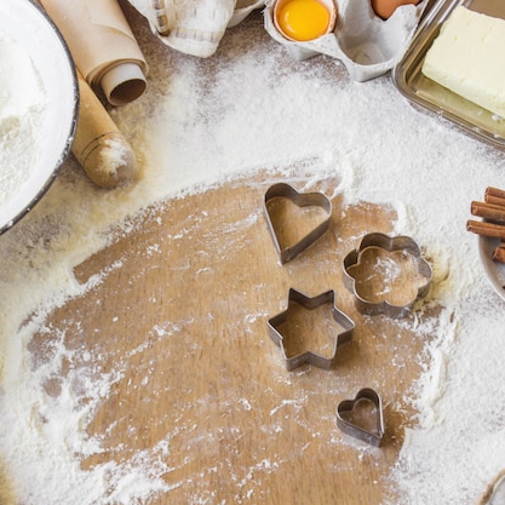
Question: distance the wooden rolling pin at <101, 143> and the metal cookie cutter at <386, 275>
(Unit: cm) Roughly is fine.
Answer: The wooden rolling pin at <101, 143> and the metal cookie cutter at <386, 275> sit about 21 cm from each other.

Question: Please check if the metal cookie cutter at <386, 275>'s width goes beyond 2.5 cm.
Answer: yes

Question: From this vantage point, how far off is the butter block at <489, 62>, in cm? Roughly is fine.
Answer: The distance between the lens and the butter block at <489, 62> is 82 cm.

